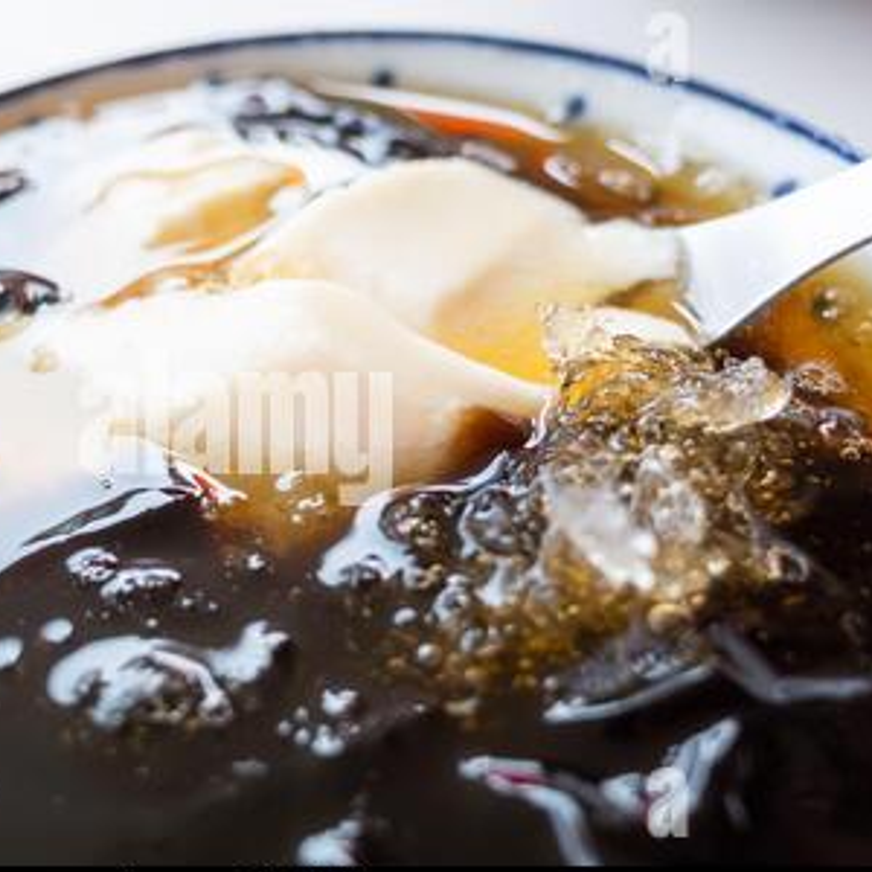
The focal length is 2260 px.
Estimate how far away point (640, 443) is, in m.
0.195
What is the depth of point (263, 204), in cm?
22.8
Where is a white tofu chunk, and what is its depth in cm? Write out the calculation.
Location: (460, 254)
Edges: (239, 260), (675, 271)
Size in pixels = √((675 − 239)² + (271 − 260)²) = 436 px
True size ≈ 4.2 cm
Depth = focal length × true size / size in pixels = 2260 × 4.2 / 436 = 21.8 cm
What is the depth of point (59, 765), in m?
0.181
